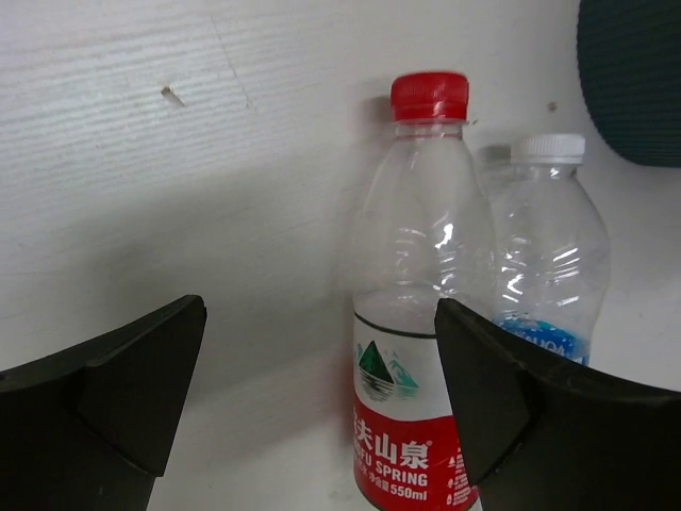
<question>With a dark bar growing down from the image's top, would the red cap at (433,95) stay uncovered longer than the bottle at (424,236)?</question>
<answer>No.</answer>
<question>Starting a slow downward pan at the top of the picture, which would a viewer see before the other: the bottle at (424,236) or the red cap at (433,95)?</question>
<answer>The red cap.</answer>
